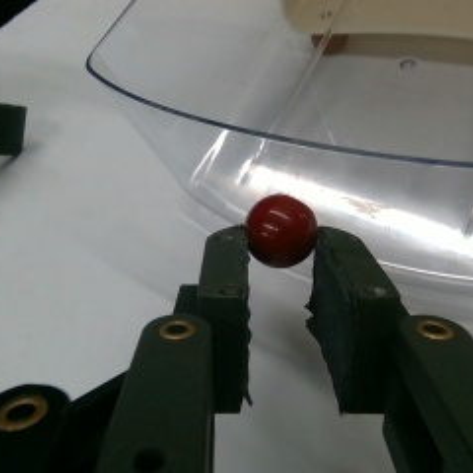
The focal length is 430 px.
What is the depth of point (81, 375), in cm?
13.4
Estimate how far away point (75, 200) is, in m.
0.185
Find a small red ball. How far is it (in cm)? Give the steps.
Location: (278, 231)
Edges: (280, 194), (280, 267)
Apparent span = 267 − 194 = 73 px
Actual span ≈ 1.6 cm
Depth = focal length × actual span / apparent span = 430 × 1.6 / 73 = 9.4 cm
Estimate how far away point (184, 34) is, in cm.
25.0
